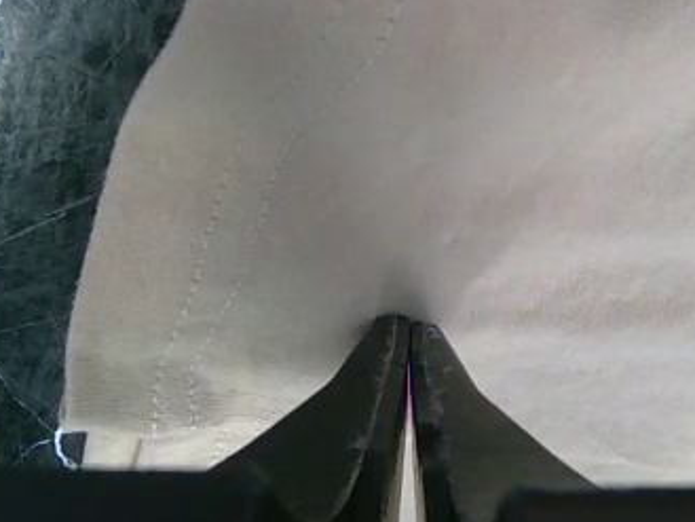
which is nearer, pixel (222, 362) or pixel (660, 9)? The nearer to the camera, of pixel (222, 362) and pixel (660, 9), is pixel (660, 9).
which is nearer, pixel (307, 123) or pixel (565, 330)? The nearer to the camera, of pixel (307, 123) and pixel (565, 330), is pixel (307, 123).
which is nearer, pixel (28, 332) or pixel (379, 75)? The nearer to the camera, of pixel (28, 332) and pixel (379, 75), is pixel (379, 75).
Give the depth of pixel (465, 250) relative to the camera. The image puts pixel (465, 250) at a depth of 14.3 centimeters.
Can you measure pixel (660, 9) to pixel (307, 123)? Straight-line distance, pixel (660, 9) to pixel (307, 123): 5.6 centimeters.
